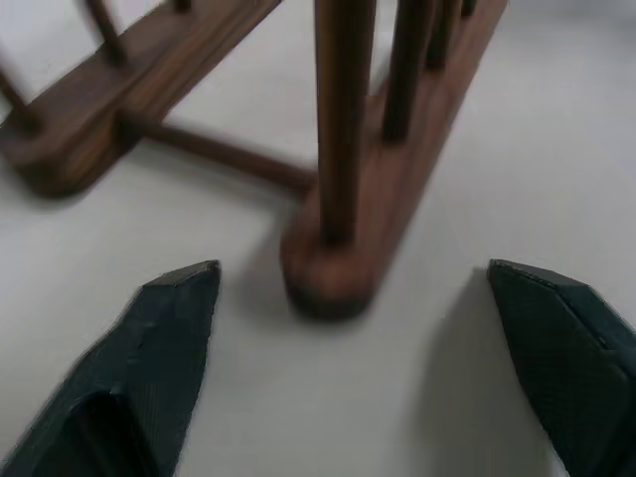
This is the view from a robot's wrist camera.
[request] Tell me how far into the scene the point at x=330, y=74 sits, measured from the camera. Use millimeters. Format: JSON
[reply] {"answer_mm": 62}
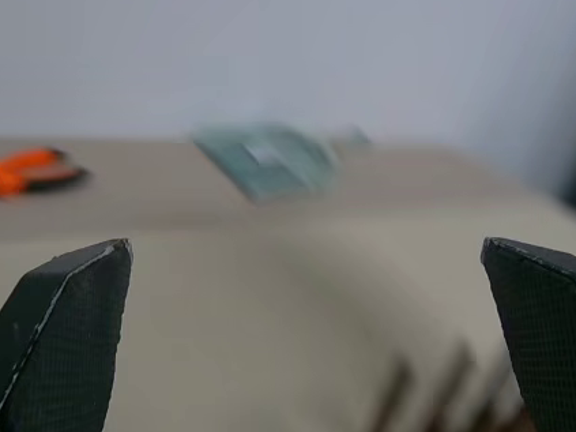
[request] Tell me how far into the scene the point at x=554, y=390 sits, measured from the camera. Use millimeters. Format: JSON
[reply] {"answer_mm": 81}
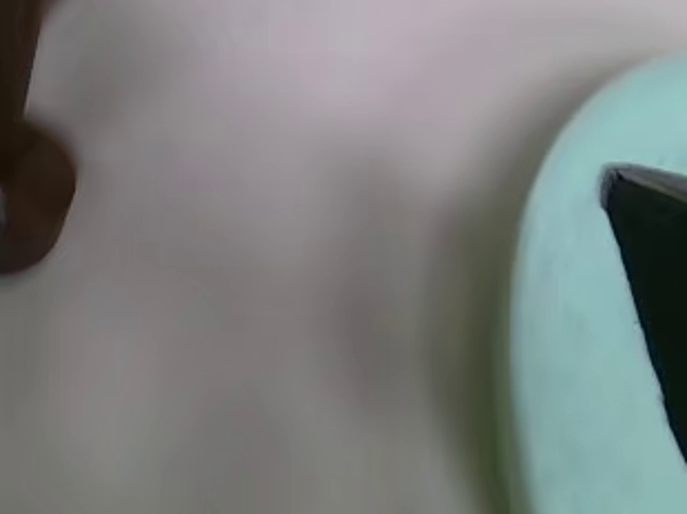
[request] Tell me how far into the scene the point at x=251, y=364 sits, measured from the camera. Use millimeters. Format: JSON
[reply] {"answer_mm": 168}
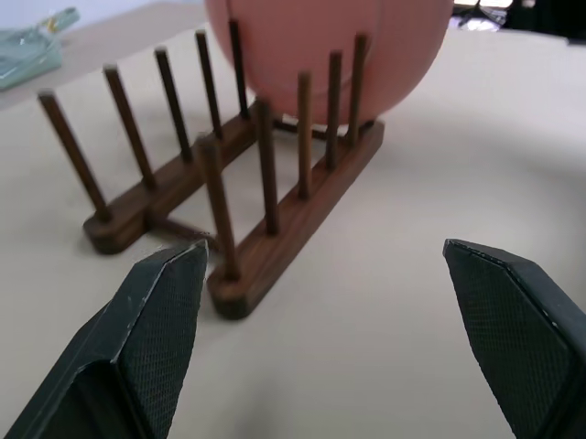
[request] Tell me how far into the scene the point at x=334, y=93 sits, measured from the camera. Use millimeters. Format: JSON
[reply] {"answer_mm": 221}
